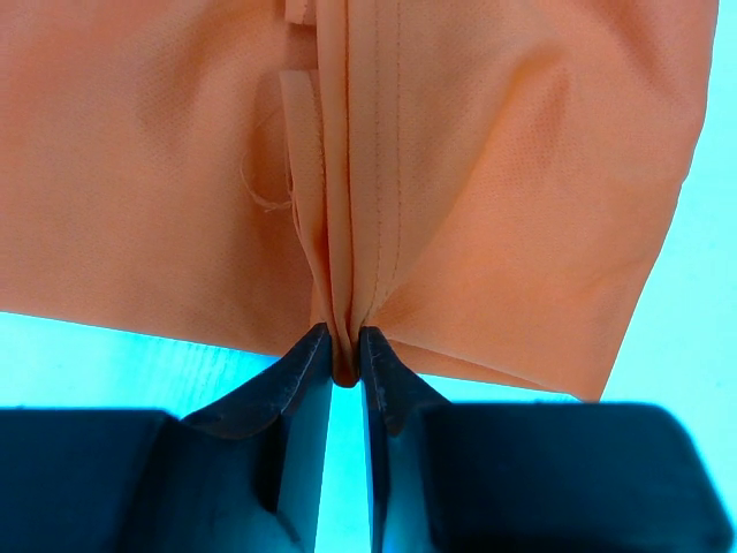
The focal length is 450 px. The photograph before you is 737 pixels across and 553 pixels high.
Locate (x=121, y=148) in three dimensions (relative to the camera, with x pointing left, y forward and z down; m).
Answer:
(0.081, 0.148, -0.045)

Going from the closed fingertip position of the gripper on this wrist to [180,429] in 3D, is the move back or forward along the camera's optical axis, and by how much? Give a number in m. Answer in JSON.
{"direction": "back", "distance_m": 0.107}

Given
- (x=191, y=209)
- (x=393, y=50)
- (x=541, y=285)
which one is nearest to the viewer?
(x=393, y=50)

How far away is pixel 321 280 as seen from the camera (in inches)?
5.57

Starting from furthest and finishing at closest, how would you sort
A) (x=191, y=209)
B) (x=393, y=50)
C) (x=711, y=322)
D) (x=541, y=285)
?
(x=711, y=322)
(x=541, y=285)
(x=191, y=209)
(x=393, y=50)

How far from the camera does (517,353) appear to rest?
0.186m

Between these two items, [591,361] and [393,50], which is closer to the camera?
[393,50]

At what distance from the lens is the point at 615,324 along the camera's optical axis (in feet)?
0.637

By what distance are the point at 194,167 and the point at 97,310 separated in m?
0.061

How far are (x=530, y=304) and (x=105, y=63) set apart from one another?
0.573ft

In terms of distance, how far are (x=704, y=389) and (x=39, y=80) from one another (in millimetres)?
306

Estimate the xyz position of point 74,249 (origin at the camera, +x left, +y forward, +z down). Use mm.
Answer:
(99, 152, -12)

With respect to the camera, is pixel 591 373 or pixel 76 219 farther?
pixel 591 373

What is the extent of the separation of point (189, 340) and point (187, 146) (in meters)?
0.069

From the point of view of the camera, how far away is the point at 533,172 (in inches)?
6.47

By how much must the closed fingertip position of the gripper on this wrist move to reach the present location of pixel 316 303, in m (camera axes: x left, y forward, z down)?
(0.012, 0.016, -0.010)

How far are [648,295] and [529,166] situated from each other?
0.313ft

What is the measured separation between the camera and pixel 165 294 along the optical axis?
160 millimetres

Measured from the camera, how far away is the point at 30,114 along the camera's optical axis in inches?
5.66

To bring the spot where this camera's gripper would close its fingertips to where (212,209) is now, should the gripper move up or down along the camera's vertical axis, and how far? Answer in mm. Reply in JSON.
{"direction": "up", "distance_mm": 43}

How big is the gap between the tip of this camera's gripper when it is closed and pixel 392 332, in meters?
0.029

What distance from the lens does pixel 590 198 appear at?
170 millimetres

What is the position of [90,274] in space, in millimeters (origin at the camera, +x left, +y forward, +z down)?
(94, 154, -3)

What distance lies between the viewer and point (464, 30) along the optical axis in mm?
143

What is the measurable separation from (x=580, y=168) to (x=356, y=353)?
0.107 metres

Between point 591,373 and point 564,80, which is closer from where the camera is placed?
point 564,80

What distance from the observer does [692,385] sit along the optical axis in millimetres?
218
